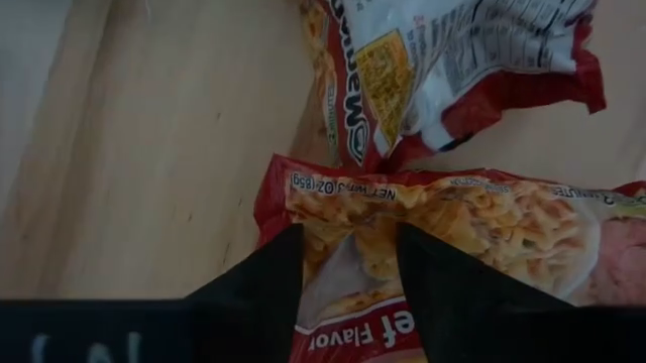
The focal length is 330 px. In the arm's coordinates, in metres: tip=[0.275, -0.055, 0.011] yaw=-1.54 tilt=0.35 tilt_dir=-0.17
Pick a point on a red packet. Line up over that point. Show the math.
Red packet: pixel (483, 232)
Where the gripper would land: (355, 241)
Gap right in the image: about 0.037 m
Gap up in the image: about 0.005 m
Image right, in the arm's axes = (cos(yaw), sin(yaw)) = (cos(-1.54), sin(-1.54)) = (0.031, -1.000)
Image up, in the arm's axes = (-sin(yaw), cos(yaw)) = (1.000, 0.031)
Move = gap right * image right + gap up * image up = 0.037 * (0.031, -1.000) + 0.005 * (1.000, 0.031) = (0.006, -0.037) m
New position = tip + move = (0.275, -0.055) + (0.006, -0.037) = (0.281, -0.092) m
Length of the move = sqrt(0.006^2 + (-0.037)^2) = 0.037 m
Lined up before the move (within 0.02 m)? 0.037 >= 0.02, so no
